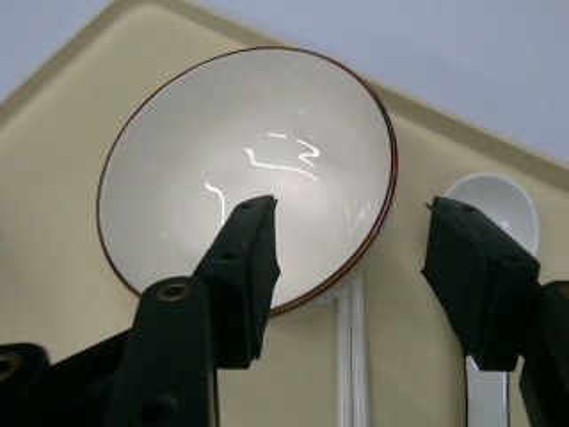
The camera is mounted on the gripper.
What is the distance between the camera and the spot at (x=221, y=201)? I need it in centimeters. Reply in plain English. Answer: The camera sees the spot at (x=221, y=201) at a depth of 22.6 centimeters.
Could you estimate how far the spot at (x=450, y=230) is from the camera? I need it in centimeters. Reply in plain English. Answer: From the viewpoint of this photo, the spot at (x=450, y=230) is 8.9 centimeters away.
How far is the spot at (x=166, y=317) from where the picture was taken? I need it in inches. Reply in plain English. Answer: In this image, the depth of the spot at (x=166, y=317) is roughly 2.7 inches.
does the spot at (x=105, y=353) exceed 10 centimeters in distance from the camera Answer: no
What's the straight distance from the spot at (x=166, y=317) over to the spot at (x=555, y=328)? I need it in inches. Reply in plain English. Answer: Between the spot at (x=166, y=317) and the spot at (x=555, y=328), the distance is 2.6 inches.
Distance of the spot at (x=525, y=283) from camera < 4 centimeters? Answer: no
